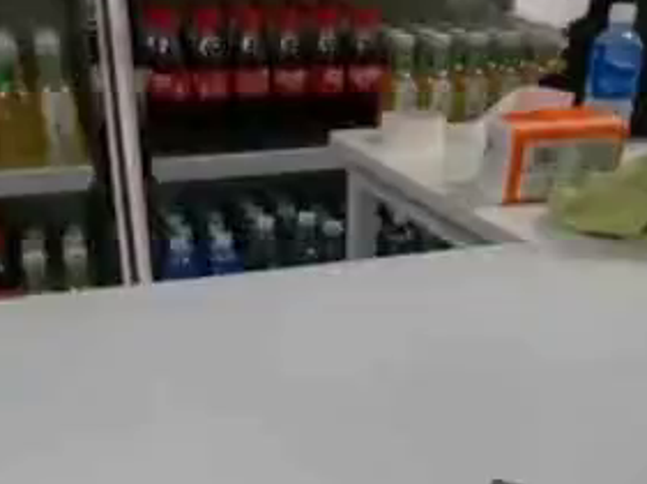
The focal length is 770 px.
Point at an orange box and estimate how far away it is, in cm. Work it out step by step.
Pixel: (551, 144)
Endpoints: (482, 160), (622, 148)
Apparent size = sqrt((622 - 482)^2 + (160 - 148)^2) = 141 px
Actual size ≈ 16.0 cm
Depth = focal length * actual size / apparent size = 770 * 16.0 / 141 = 87.4 cm
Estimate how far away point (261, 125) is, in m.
1.390
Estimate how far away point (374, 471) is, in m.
0.400
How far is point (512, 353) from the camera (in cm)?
52.7
